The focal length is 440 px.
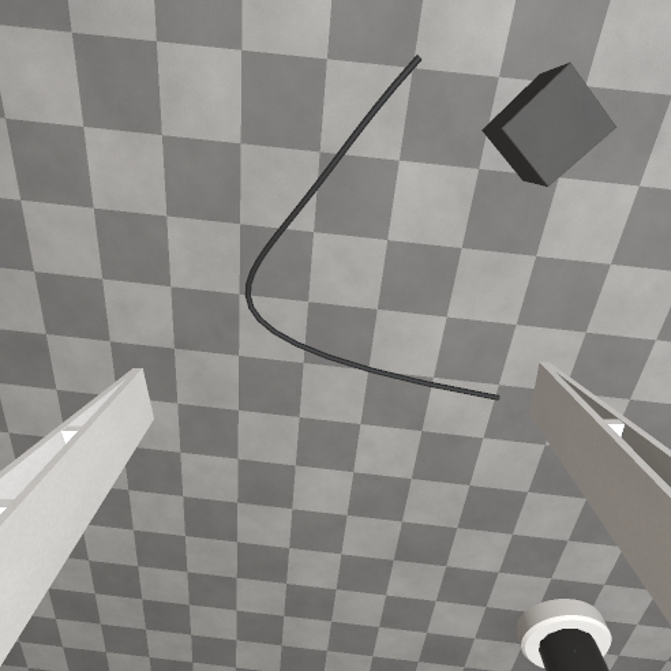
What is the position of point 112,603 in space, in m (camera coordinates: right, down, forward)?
(-0.253, 0.304, 0.495)

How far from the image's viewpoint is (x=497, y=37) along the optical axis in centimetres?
26.1

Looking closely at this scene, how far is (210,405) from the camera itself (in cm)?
37.9

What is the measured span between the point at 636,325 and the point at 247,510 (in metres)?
0.373

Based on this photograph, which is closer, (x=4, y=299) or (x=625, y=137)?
(x=625, y=137)

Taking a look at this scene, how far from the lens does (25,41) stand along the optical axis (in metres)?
0.274

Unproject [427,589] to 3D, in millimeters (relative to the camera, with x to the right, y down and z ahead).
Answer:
(96, 267, 459)

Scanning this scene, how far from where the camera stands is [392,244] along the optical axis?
12.37 inches

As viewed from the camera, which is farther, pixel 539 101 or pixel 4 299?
pixel 4 299

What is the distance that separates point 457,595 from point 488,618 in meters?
0.051

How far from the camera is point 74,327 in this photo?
0.355 m

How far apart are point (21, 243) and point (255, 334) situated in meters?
0.188

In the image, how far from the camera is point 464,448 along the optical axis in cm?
38.3

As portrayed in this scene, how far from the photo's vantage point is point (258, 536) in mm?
440

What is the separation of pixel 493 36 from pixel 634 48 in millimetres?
84

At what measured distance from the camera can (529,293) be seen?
32.4 cm
